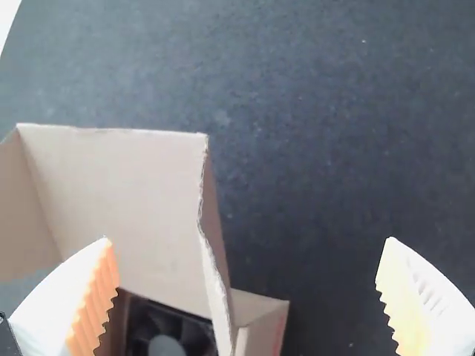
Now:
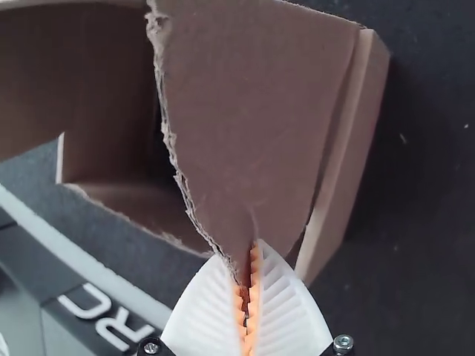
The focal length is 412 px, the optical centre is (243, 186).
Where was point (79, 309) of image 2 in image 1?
out of view
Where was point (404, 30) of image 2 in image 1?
[298, 281]
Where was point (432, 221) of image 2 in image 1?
out of view
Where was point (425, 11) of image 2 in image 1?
[315, 263]
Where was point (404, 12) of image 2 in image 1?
[298, 267]
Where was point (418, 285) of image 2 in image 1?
out of view
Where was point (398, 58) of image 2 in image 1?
[293, 304]
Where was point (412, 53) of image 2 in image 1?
[304, 299]
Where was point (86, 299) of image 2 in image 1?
out of view
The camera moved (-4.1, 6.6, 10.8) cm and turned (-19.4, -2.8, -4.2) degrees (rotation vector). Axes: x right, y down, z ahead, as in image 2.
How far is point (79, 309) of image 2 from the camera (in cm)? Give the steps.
In image 1: out of view, so can't triangulate
Estimated depth: about 35.9 cm
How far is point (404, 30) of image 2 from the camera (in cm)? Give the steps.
In image 1: (298, 281)
Lens distortion: too large to triangulate
Estimated depth: about 21.4 cm
